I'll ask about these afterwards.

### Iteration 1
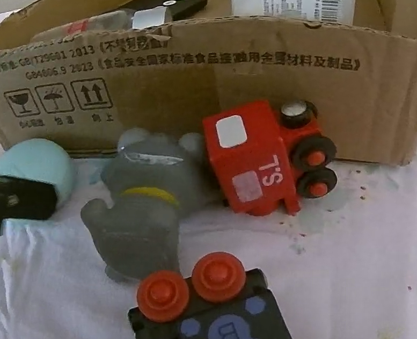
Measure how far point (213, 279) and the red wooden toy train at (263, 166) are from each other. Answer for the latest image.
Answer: about 4.9cm

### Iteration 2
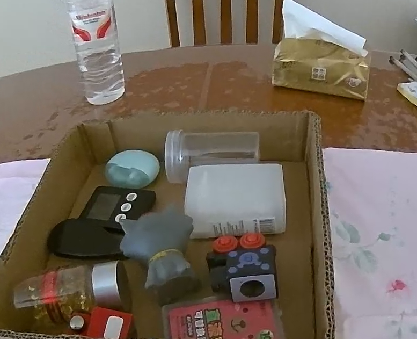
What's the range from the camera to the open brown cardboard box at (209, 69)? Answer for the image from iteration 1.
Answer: about 17.4cm
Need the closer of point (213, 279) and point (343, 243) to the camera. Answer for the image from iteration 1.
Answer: point (213, 279)
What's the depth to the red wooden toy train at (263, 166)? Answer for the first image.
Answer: about 15.6cm
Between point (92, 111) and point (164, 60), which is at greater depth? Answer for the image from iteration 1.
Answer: point (92, 111)
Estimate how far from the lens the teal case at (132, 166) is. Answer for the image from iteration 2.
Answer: about 40.1cm
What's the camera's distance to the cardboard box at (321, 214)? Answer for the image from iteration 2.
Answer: about 28.0cm
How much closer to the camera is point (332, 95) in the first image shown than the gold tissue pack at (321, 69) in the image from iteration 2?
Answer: 34.5cm
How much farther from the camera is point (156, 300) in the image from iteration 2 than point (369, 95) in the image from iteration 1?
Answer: 12.4cm
